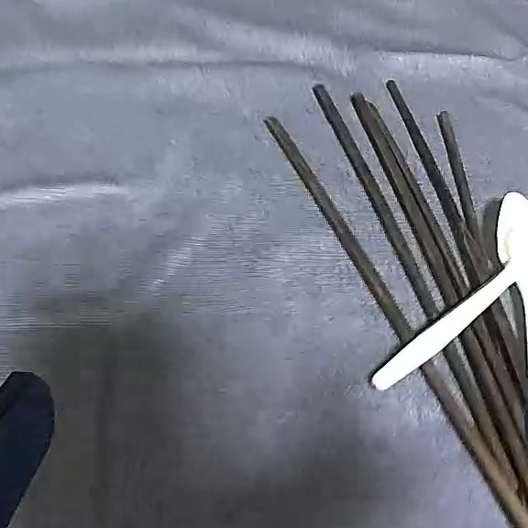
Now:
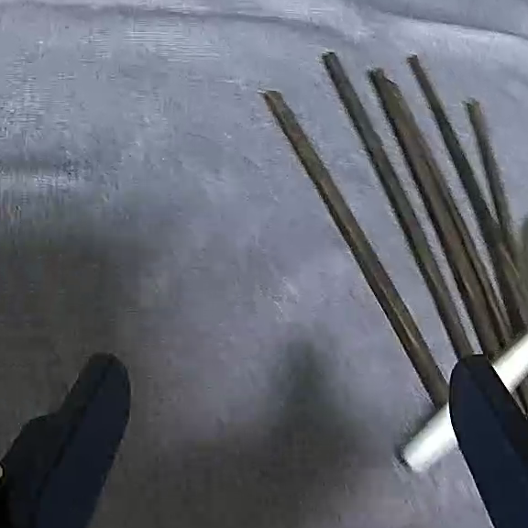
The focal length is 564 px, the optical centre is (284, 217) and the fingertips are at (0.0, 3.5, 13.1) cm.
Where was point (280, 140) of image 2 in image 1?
[278, 153]
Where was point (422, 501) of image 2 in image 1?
[391, 420]
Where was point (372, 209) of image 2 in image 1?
[352, 201]
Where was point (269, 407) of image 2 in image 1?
[266, 343]
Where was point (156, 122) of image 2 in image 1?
[180, 144]
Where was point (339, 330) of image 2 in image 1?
[323, 288]
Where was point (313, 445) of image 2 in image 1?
[299, 372]
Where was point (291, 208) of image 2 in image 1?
[286, 203]
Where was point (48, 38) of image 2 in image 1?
[94, 87]
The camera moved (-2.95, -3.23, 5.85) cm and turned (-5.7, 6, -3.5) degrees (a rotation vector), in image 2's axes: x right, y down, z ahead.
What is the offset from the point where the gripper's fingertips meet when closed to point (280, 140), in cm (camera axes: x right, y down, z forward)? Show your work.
In image 1: (278, 153)
Lens distortion: small
Without the rotation = (278, 153) rotated by (5.7, -6, 3.5) degrees = (224, 93)
Shift in x = 224 - 280 = -56 px
Pixels from centre = 224 - 284 = -60 px
Depth = (focal length · move right - pixels from centre · move ahead) / shift = (564 · (-2.95) - (-60) · 5.85) / (-56) = (-1663.8 - (-351)) / (-56) = -1312.8 / (-56) = 23.4 cm
Right of the camera = (x - centre x) · depth / focal length = (280 - 284) · 23.4 / 564 = -0.2 cm
Down from the camera = (y - centre y) · depth / focal length = (140 - 217) · 23.4 / 564 = -3.2 cm
From the fingertips = (right, down, depth) - fingertips = (-0.2, -3.2, 23.4) - (0.0, 3.5, 13.1) = (-0.2, -6.7, 10.3) cm
Is that point where the fingertips would close? no
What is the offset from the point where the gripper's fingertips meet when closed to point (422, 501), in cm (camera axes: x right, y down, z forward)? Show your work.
In image 1: (391, 420)
Lens distortion: too large to triangulate
Estimated depth ≈ 16.5 cm
Right of the camera ≈ 4.5 cm
Down from the camera ≈ 9.4 cm
From the fingertips = (right, down, depth) - fingertips = (4.5, 9.4, 16.5) - (0.0, 3.5, 13.1) = (4.5, 5.9, 3.4) cm
Is that point where the fingertips would close? no
